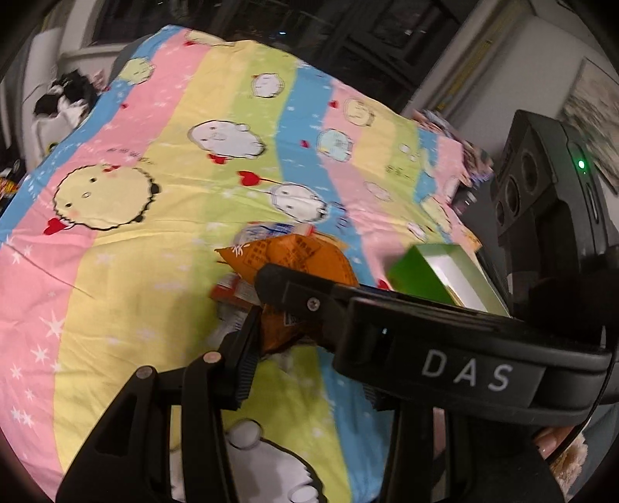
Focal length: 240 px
I'd like the distance from the camera to the open green box. [centimetres] Use a full sentence. It may not be in the frame, in which case answer NOT_FOUND.

The distance between the lens and the open green box is 28.0 cm.

Going by depth from the camera, is point [250, 255] the nearer one relative to the bedspread at [155, 271]? Return a boolean. It may not be in the frame, in which case answer NOT_FOUND.

True

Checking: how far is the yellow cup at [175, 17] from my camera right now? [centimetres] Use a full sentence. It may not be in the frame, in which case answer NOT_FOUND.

NOT_FOUND

Point [378, 74] is how far from the camera? [centimetres] Use a full sentence.

The depth of point [378, 74] is 113.8 cm.

